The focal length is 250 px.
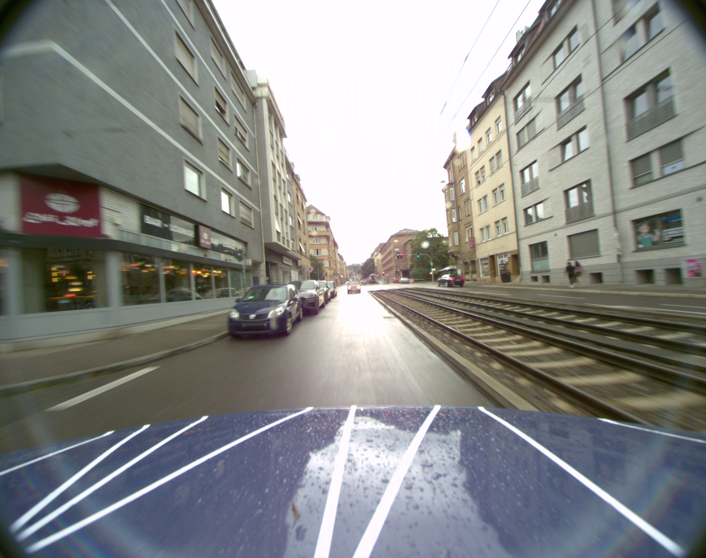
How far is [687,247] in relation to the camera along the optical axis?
1188 cm

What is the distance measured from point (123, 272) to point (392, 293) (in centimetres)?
2167

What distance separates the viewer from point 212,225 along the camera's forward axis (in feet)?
39.6

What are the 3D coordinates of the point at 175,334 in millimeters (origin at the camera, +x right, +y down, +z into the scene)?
(-5732, 1684, 7936)

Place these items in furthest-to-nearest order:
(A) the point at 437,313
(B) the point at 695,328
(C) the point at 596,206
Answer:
1. (C) the point at 596,206
2. (A) the point at 437,313
3. (B) the point at 695,328

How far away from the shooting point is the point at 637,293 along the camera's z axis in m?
12.3

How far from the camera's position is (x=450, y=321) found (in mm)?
9287

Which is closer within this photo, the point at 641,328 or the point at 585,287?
the point at 641,328

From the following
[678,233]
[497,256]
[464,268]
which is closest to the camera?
[678,233]

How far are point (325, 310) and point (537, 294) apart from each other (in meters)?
13.1

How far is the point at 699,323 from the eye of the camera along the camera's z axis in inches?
223

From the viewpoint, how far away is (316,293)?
12.5 m

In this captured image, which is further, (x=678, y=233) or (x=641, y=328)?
(x=678, y=233)

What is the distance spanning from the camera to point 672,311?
315 inches

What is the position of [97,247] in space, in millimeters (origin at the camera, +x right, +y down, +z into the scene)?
(-6772, -909, 6545)

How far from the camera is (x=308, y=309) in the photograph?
11279mm

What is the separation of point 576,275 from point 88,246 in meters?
23.8

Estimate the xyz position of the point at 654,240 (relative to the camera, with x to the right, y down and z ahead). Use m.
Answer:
(16.17, -2.23, 13.36)

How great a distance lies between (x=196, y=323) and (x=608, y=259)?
23.3 metres

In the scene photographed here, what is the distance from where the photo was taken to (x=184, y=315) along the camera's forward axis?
9.60m

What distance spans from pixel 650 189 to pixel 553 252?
282 inches

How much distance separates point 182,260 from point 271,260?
11.9m

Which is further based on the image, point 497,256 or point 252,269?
point 497,256
